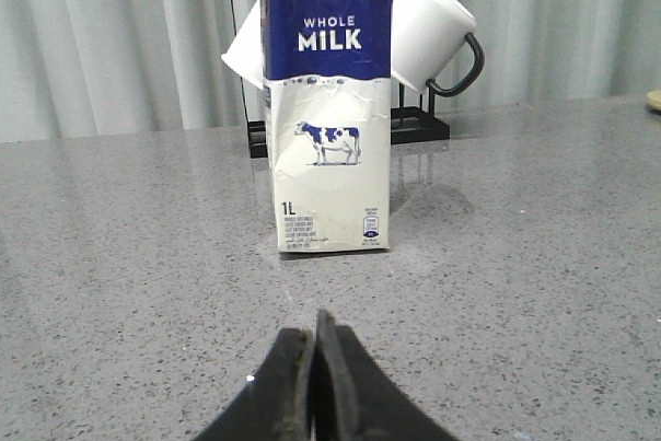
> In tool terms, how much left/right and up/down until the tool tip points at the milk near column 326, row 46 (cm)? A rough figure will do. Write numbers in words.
one centimetre right / seven centimetres up
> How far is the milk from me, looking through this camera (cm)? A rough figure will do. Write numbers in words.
thirty centimetres
